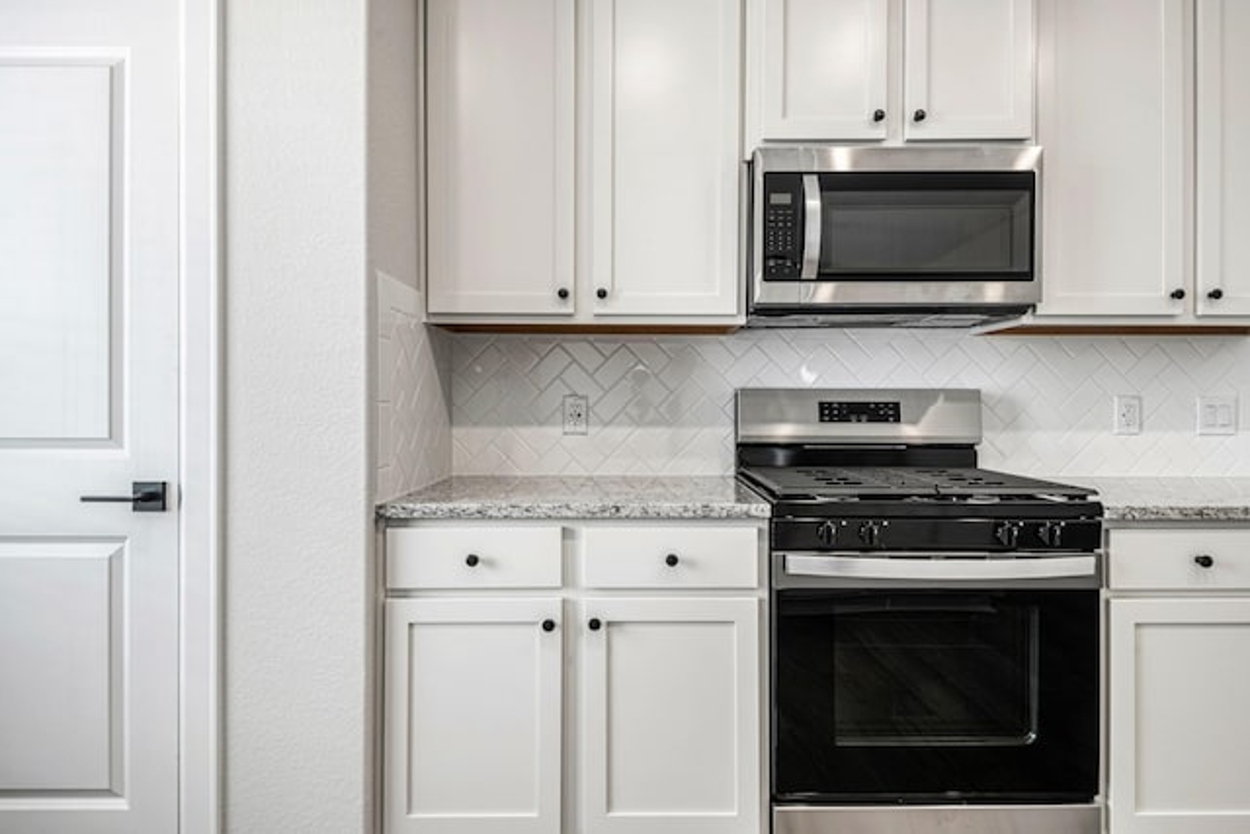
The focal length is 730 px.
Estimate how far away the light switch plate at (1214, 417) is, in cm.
226.4
